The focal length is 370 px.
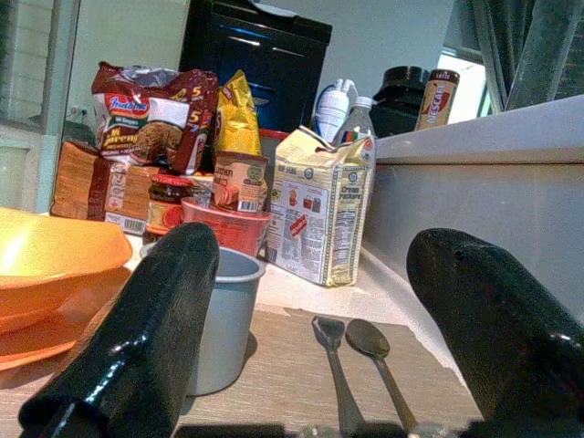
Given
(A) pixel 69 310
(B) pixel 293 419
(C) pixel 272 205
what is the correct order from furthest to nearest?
(C) pixel 272 205 → (A) pixel 69 310 → (B) pixel 293 419

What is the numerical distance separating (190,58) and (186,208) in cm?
37.9

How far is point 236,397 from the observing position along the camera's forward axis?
234 millimetres

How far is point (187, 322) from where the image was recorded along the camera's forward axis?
0.07 meters

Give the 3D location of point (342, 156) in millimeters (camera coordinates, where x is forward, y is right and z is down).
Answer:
(483, 65, -76)

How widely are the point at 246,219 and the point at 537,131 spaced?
0.32 metres

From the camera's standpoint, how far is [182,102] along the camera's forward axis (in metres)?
0.56

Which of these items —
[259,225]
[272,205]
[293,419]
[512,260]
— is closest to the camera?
[512,260]

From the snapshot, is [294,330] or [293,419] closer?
[293,419]

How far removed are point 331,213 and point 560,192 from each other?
0.858 ft

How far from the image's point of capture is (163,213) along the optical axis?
51.9cm

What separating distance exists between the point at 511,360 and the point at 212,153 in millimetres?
582

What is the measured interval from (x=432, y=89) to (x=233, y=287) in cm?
50.0

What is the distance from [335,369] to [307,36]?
0.65m

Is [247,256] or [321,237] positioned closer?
[247,256]

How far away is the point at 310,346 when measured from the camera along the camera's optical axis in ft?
1.05

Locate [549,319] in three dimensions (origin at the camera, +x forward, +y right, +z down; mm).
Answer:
(61, 43, 17)

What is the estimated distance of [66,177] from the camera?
561mm

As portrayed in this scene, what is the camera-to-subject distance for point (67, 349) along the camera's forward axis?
22.3cm

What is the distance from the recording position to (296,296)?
0.46 metres

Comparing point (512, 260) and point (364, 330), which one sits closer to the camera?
point (512, 260)

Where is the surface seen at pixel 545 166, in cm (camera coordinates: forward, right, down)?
(29.0, 19.8, -3.8)

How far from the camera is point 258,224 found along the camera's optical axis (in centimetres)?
47.8
